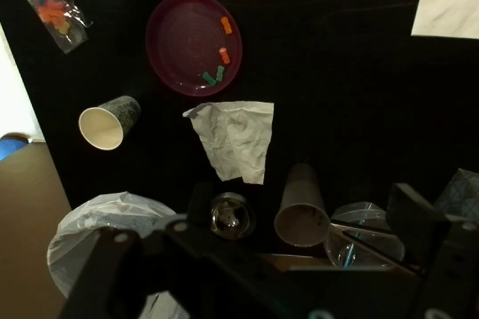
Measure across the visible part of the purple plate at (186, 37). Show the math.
Actual size ≈ 18.4 cm
Edges: (146, 48), (241, 48)
Size in pixels = 241 − 146 = 95 px
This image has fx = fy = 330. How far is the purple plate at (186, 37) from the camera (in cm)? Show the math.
Distance from the camera = focal length × actual size / size in pixels = 330 × 18.4 / 95 = 63.9 cm
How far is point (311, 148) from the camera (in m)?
0.69
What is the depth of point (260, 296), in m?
0.08
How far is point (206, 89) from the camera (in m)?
0.65
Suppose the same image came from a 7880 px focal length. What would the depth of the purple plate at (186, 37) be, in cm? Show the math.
Distance from the camera = focal length × actual size / size in pixels = 7880 × 18.4 / 95 = 1526.2 cm
